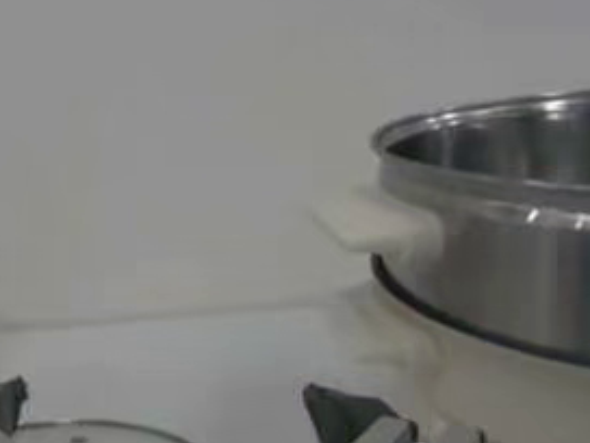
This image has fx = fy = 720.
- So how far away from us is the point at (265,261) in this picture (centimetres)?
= 75.3
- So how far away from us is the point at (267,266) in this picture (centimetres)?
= 75.5
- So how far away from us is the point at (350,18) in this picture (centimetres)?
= 69.9
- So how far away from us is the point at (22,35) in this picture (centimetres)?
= 65.6
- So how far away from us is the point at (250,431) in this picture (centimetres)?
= 54.7
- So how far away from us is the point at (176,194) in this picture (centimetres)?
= 72.0
